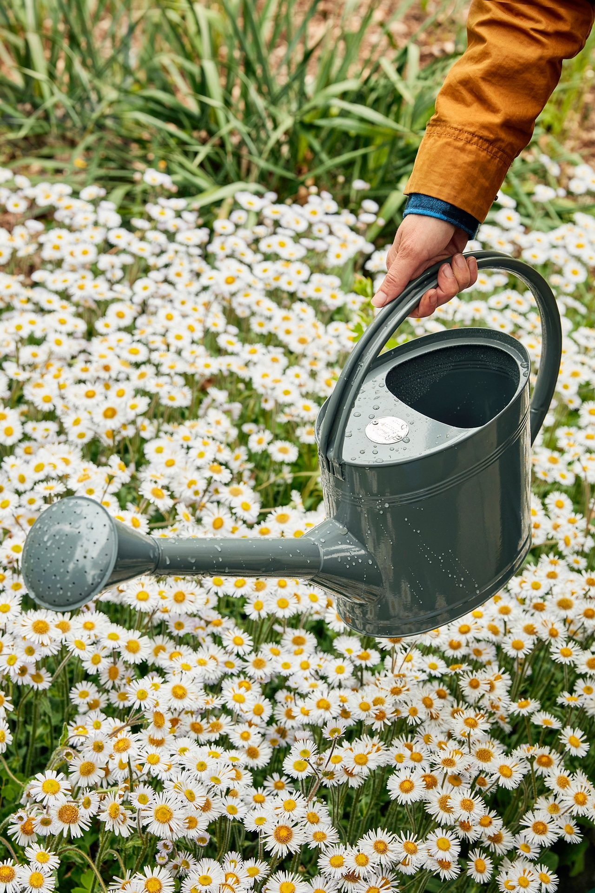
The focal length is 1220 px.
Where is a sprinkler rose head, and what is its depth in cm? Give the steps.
Location: (69, 553)
Opposite edges: (47, 607), (91, 499)
Apparent size = √((91 − 47)² + (607 − 499)²) = 117 px
Actual size ≈ 10.0 cm
Distance from the camera = focal length × actual size ÷ apparent size = 1220 × 10.0 ÷ 117 = 104.3 cm
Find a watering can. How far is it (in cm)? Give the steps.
Location: (375, 483)
Opposite edges: (40, 604), (549, 398)
Apparent size = √((549 − 40)² + (604 − 398)²) = 549 px
Actual size ≈ 55.6 cm
Distance from the camera = focal length × actual size ÷ apparent size = 1220 × 55.6 ÷ 549 = 123.6 cm
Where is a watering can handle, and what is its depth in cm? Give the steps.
Location: (395, 320)
Opposite edges: (329, 399), (554, 303)
Apparent size = √((554 − 329)² + (399 − 303)²) = 245 px
Actual size ≈ 24.5 cm
Distance from the camera = focal length × actual size ÷ apparent size = 1220 × 24.5 ÷ 245 = 122.0 cm
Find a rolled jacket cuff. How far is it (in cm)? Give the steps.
Location: (441, 212)
Opposite edges: (407, 199), (478, 226)
Apparent size = √((478 − 407)² + (226 − 199)²) = 76 px
Actual size ≈ 8.0 cm
Distance from the camera = focal length × actual size ÷ apparent size = 1220 × 8.0 ÷ 76 = 128.4 cm
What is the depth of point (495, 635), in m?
1.641
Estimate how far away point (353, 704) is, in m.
1.508
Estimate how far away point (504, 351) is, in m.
1.310
